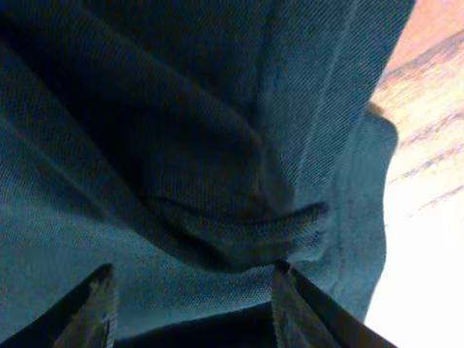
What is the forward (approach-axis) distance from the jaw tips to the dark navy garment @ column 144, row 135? 26 mm.
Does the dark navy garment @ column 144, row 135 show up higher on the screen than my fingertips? Yes.
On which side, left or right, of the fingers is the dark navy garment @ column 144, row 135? Left.
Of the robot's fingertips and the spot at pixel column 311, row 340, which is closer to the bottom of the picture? The spot at pixel column 311, row 340.
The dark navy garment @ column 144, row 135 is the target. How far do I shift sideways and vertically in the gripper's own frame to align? Left: 16 mm, then up: 39 mm.
